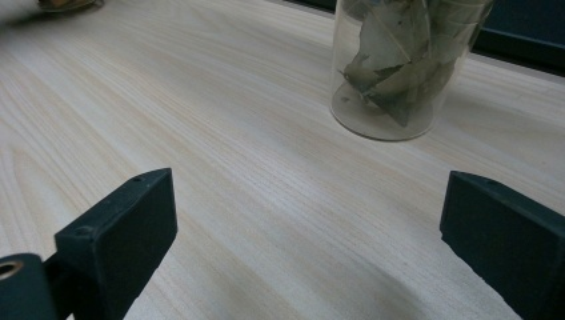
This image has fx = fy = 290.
farthest of point <225, 298> and point <184, 22>	point <184, 22>
depth reading for point <521, 263>	64 millimeters
point <103, 206> range from camera	62 millimeters
